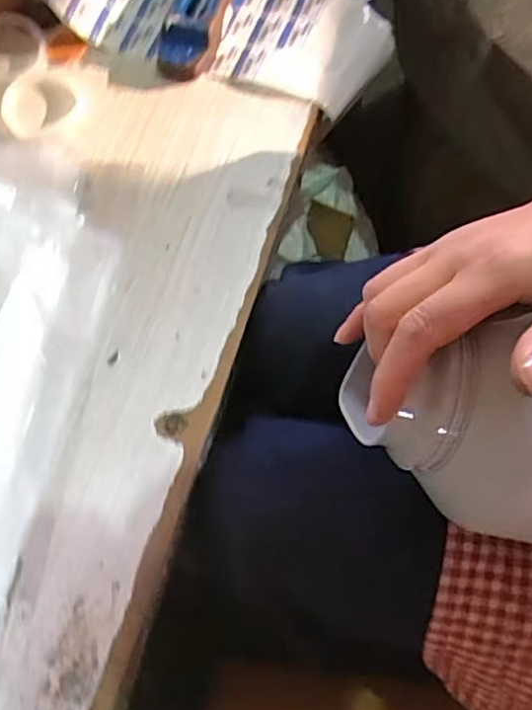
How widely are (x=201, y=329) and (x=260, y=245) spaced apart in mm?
73

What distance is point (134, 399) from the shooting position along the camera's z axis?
39.7 centimetres

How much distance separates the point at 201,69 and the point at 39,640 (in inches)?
15.93

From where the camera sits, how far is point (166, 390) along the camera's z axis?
399mm

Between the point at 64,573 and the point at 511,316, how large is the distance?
0.280m

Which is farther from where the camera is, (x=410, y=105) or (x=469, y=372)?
(x=410, y=105)

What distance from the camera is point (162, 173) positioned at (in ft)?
1.485

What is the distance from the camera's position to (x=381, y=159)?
911 mm

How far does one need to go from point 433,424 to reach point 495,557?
10.4cm

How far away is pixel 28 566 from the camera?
14.38 inches

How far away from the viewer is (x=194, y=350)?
0.407 m

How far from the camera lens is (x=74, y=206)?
43.9 cm

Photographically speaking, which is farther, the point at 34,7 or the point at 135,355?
the point at 34,7

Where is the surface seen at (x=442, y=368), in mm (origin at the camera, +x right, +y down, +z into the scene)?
(84, 6, 307)

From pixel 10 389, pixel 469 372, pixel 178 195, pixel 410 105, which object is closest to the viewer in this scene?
pixel 469 372

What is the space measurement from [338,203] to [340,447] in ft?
1.827

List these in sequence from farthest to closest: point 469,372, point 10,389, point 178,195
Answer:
point 178,195 > point 10,389 > point 469,372

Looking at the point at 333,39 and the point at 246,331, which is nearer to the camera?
the point at 246,331

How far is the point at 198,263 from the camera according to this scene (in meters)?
0.430

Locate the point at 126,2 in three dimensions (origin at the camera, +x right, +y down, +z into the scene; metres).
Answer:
(-0.117, -0.295, 0.497)

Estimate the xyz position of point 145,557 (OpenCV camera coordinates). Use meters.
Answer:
(-0.070, 0.116, 0.366)

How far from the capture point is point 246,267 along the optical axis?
429mm

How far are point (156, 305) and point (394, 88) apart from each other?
559 millimetres
